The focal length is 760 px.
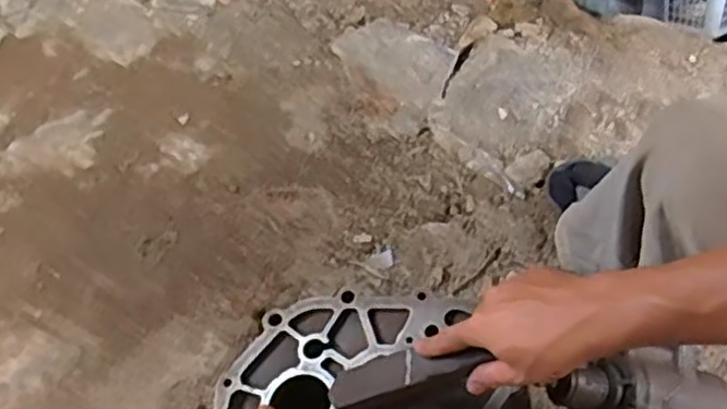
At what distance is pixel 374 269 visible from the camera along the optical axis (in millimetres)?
1006

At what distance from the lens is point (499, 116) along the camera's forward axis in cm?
106.9

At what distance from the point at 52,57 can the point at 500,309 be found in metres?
1.00

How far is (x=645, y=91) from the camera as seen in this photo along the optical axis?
104.5cm

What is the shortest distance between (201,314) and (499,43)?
1.890 ft

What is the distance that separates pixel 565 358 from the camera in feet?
1.53

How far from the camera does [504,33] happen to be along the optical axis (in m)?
1.16

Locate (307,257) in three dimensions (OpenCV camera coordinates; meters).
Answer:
(-0.070, 0.074, 1.036)

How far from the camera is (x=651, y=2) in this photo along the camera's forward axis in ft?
4.45

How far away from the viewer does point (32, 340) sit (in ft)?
3.37

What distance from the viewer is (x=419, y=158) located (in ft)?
3.56

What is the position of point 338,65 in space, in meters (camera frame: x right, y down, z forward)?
(-0.029, -0.202, 1.166)

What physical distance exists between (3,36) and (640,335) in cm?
119.0

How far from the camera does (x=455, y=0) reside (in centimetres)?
124.4

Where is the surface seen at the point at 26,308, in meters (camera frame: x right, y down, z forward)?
(-0.431, 0.139, 1.056)

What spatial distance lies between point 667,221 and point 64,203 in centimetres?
88.0
